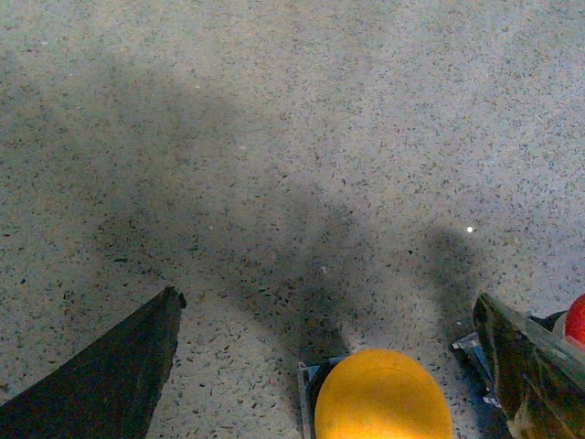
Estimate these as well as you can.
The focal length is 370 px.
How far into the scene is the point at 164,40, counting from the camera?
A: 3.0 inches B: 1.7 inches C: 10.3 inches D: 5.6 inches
C
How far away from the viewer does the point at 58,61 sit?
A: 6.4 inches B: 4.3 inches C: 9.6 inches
C
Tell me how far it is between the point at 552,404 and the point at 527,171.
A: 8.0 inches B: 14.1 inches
A
